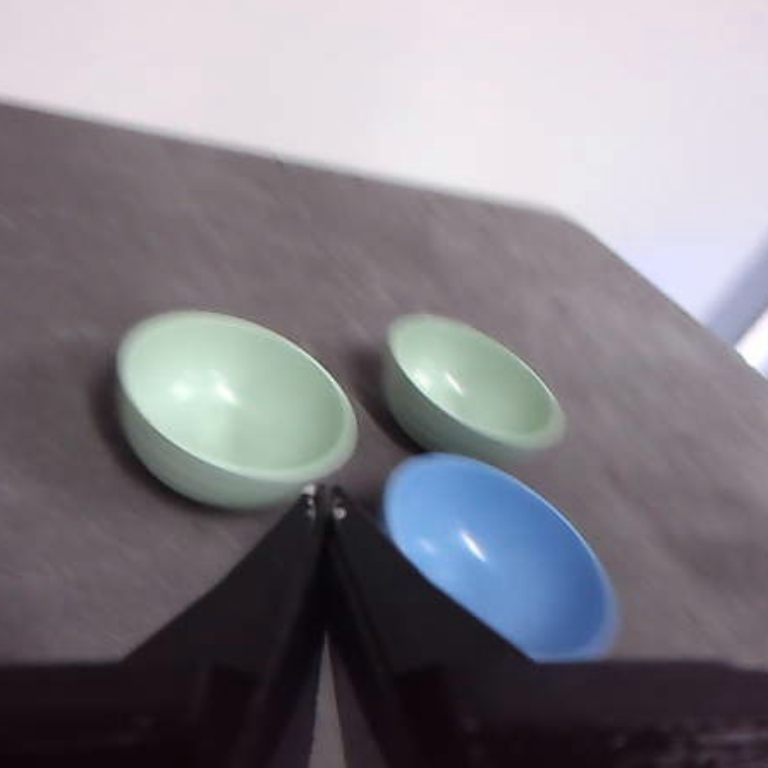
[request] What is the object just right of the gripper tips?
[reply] A blue bowl
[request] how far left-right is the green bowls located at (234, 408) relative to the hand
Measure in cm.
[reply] 5.6 cm to the left or so.
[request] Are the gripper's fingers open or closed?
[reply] The gripper's fingers are closed or nearly closed at the tips.
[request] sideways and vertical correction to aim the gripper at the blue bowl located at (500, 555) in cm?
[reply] You'd go 10.9 cm to the right and 21.1 cm down.
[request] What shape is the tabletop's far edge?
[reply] The far edge is mostly straight, with a corner toward the right.
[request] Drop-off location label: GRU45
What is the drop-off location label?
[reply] The drop-off location label is GRU45.
